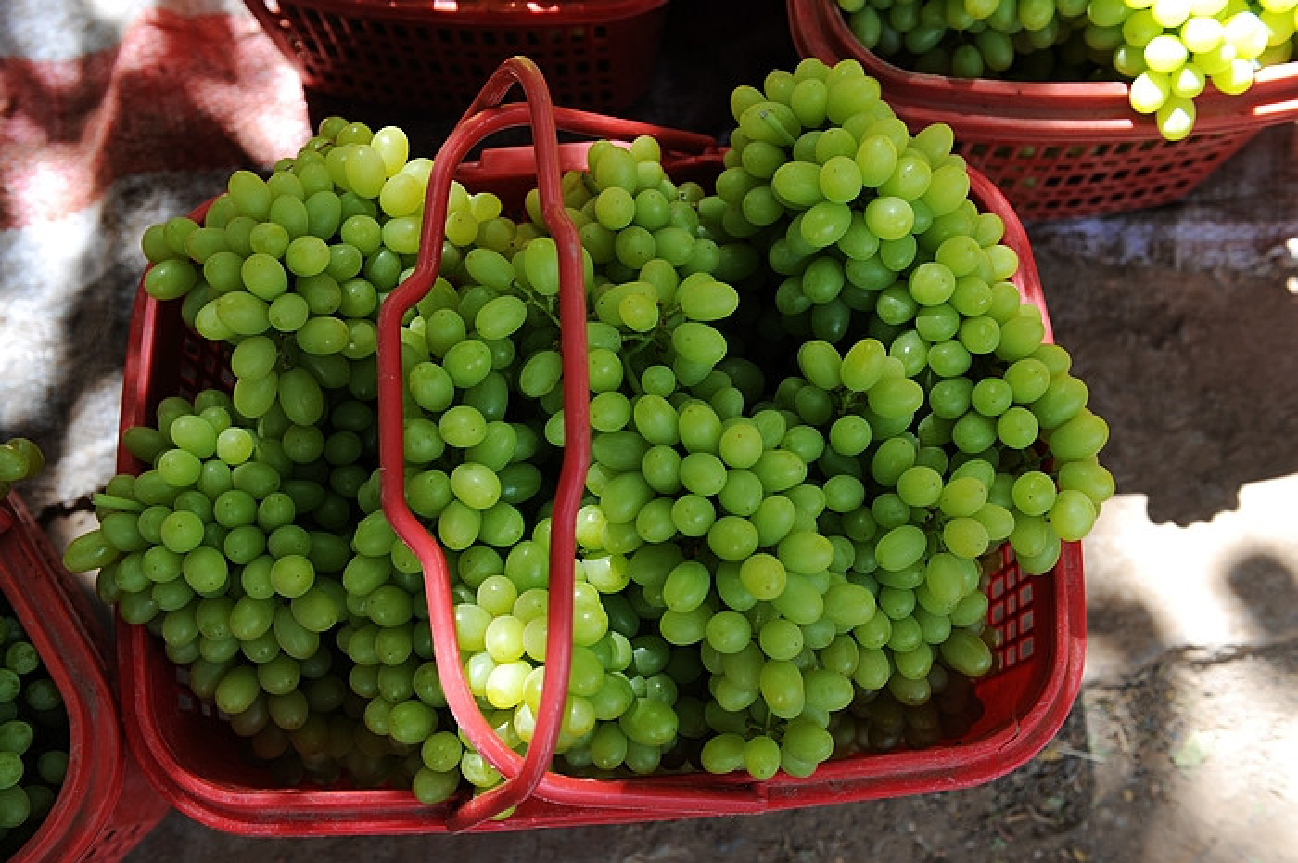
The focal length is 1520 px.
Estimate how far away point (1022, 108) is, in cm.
74.5
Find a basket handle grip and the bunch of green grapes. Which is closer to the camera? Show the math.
Basket handle grip: at (562, 509), depth ≈ 51.2 cm
Bunch of green grapes: at (896, 394), depth ≈ 59.5 cm
Depths: 51.2 < 59.5
Closer to the camera: basket handle grip
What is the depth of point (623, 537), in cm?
58.6
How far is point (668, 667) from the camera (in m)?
0.624
